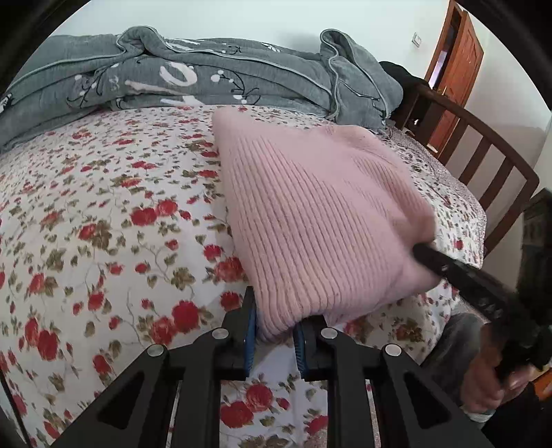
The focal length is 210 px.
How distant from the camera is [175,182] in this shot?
0.187 metres

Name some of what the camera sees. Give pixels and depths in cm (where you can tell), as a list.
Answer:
- crumpled grey quilt [207,76]: 37.4 cm
- floral bed sheet [104,224]: 13.1 cm
- brown door [455,62]
- pink ribbed knit garment [311,214]: 12.2 cm

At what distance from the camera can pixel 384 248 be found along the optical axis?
12.4 centimetres

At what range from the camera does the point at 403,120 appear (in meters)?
0.672

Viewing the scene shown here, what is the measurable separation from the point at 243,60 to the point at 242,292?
1.795 ft

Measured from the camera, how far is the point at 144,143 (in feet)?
0.800

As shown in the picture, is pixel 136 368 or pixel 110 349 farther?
pixel 110 349

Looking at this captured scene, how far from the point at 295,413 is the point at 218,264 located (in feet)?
0.398

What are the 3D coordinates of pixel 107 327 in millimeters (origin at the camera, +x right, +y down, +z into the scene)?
(-101, 53, 93)

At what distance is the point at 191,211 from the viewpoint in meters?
0.165

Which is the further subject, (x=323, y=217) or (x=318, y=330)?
(x=323, y=217)

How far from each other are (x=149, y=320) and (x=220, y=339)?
2.54 inches

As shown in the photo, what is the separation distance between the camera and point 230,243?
15.5 cm

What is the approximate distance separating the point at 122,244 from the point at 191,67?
472mm

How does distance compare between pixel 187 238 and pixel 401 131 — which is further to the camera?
pixel 401 131

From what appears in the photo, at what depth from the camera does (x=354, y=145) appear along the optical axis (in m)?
0.211

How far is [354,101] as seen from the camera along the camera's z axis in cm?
52.5

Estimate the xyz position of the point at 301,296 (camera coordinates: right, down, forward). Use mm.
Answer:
(13, 26, 96)
